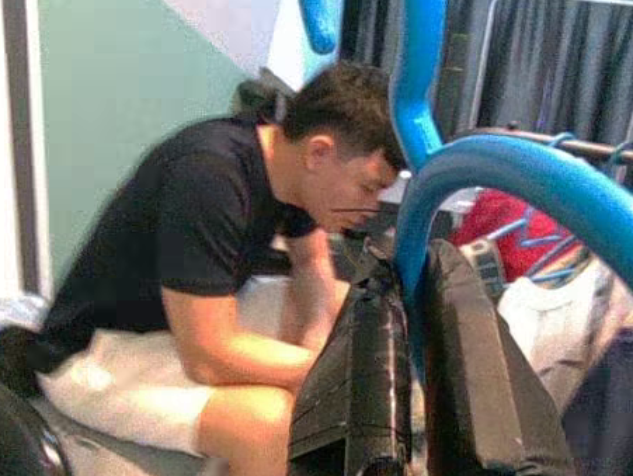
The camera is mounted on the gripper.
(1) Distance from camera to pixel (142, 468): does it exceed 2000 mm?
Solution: No
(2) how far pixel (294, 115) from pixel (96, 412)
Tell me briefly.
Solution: It's about 541 mm.
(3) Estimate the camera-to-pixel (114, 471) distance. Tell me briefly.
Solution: Depth: 827 mm.
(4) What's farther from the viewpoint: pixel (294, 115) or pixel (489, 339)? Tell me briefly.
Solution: My answer is pixel (294, 115).
